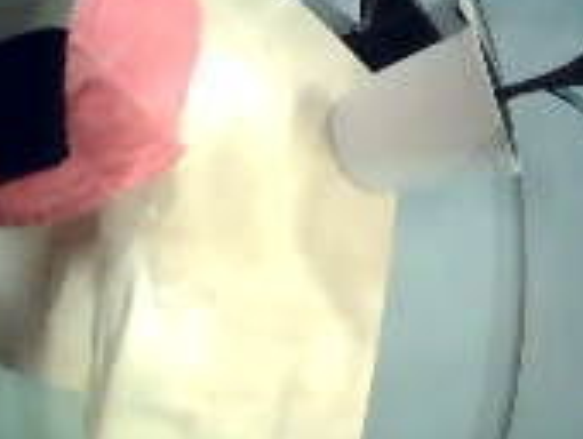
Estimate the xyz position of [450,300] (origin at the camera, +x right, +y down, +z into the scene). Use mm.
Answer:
(467, 254, 658)

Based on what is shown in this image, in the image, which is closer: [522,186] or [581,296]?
[581,296]

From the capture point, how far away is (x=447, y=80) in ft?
0.654

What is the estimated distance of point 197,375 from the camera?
0.217m

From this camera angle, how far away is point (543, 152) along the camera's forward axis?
0.529 metres

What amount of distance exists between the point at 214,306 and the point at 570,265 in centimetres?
80.3

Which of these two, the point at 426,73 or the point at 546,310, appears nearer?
the point at 426,73

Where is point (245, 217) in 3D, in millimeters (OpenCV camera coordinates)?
(-47, -1, 261)

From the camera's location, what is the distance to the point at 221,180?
0.820 feet

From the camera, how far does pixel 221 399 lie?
225 millimetres

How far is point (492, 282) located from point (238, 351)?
0.701 metres

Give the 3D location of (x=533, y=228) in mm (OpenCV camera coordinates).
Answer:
(669, 35, 518)

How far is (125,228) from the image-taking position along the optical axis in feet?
0.655

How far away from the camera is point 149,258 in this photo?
0.684 feet

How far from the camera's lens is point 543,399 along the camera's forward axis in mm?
359

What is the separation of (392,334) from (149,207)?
2.669ft

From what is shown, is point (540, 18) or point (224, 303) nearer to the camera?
point (224, 303)

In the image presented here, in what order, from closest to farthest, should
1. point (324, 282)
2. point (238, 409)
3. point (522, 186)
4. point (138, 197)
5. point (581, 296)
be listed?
1. point (138, 197)
2. point (238, 409)
3. point (324, 282)
4. point (581, 296)
5. point (522, 186)

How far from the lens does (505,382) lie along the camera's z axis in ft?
1.507

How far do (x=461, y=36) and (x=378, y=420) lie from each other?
3.334 feet

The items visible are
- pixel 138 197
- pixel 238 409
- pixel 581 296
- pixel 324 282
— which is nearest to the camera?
pixel 138 197

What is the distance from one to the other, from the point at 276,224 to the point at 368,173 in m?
0.136

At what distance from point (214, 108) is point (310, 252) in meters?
0.190
